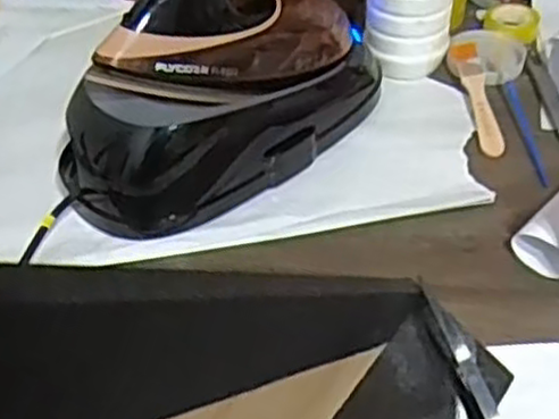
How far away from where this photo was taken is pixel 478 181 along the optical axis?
2.238 feet

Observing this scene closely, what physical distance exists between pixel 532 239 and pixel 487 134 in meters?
0.138

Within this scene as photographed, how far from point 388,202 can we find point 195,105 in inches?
6.85

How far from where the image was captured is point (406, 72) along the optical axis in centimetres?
77.7

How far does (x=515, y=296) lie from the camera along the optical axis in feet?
1.967

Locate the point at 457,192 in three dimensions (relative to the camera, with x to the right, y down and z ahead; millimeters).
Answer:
(143, -14, 673)

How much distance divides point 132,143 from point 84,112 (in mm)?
49

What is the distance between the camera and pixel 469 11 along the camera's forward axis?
0.866 m

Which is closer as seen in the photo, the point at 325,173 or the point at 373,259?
the point at 373,259

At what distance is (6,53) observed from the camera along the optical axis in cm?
82.5

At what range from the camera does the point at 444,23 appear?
76.6 centimetres

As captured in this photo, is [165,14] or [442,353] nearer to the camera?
[442,353]

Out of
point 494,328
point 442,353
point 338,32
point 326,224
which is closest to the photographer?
point 442,353

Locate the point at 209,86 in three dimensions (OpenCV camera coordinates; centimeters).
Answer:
(-5.4, -9.5, 63.3)

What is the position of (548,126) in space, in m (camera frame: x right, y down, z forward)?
(0.232, -0.071, 0.729)

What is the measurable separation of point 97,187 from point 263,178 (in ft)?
0.443

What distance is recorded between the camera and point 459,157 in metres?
0.702

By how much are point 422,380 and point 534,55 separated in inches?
23.84

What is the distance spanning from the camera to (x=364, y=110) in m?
0.746

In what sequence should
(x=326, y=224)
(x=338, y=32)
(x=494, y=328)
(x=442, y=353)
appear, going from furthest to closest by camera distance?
(x=338, y=32), (x=326, y=224), (x=494, y=328), (x=442, y=353)

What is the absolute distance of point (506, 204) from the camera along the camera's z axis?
0.665 meters

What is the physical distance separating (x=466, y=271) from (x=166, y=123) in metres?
0.250
